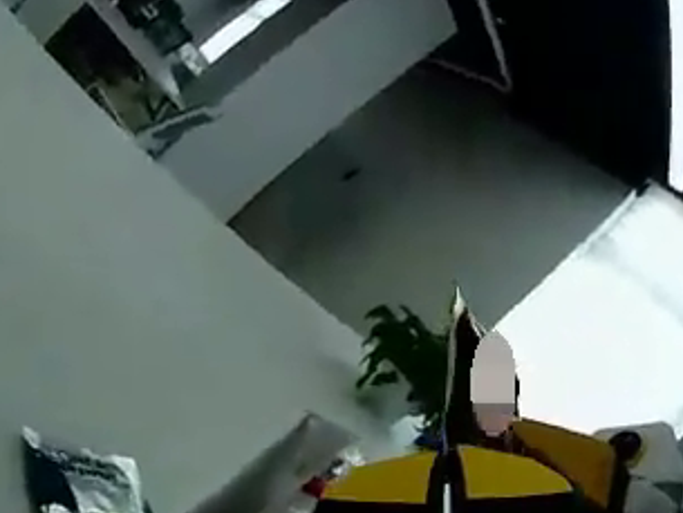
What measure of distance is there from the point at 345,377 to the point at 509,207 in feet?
7.03

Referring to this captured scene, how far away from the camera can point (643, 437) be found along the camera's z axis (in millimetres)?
220

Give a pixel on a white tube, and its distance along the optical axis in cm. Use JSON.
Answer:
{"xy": [256, 502], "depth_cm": 31.7}

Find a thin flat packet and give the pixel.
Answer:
(455, 357)

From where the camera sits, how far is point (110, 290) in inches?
22.25

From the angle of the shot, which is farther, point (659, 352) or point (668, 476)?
point (659, 352)

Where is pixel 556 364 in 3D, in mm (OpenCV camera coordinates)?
(1167, 612, 2386)

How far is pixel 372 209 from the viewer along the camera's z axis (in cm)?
350.4

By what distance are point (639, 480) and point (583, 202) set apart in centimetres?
295.2

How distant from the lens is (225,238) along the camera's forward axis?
1.27 metres

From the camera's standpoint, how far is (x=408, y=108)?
12.929ft

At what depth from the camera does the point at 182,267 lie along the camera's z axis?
84.8 centimetres

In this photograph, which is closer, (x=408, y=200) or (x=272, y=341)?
(x=272, y=341)

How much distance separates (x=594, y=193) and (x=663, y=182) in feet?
1.59

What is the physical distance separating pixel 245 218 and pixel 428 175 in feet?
5.40

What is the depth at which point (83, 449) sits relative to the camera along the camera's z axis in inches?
13.05

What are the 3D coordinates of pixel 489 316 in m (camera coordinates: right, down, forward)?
(0.866, 0.365, 2.699)

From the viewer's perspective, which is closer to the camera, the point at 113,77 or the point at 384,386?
the point at 384,386

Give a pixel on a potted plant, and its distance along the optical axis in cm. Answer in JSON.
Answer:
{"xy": [406, 357], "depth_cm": 117.1}

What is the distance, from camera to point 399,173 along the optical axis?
3.58m
